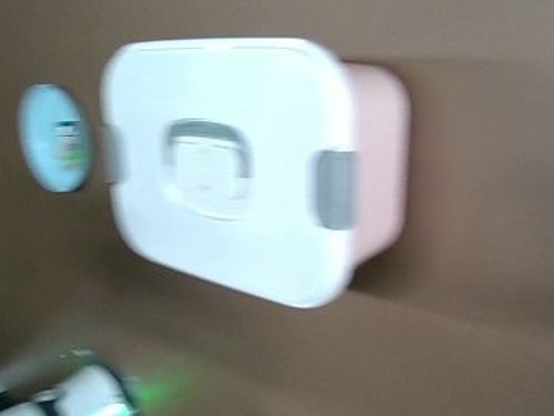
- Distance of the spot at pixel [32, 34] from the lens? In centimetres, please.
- The depth is 108.2 cm.
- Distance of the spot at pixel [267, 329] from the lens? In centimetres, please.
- The depth is 81.4 cm.
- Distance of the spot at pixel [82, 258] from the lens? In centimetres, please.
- The depth is 112.5 cm.
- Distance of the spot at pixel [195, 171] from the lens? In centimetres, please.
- The depth is 60.9 cm.
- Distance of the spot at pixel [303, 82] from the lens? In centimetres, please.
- The depth is 49.5 cm.
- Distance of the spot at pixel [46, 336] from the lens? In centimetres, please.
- The depth is 131.1 cm.
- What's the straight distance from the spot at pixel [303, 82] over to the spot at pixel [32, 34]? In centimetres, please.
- roughly 76.3 cm
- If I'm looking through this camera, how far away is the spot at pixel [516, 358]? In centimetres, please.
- Depth: 57.2 cm.
